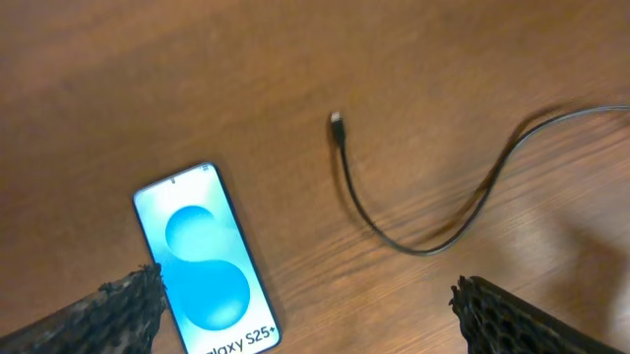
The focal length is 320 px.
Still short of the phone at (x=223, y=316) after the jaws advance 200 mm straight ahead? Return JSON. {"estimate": false}
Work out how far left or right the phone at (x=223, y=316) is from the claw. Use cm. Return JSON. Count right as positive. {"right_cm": -7.4}
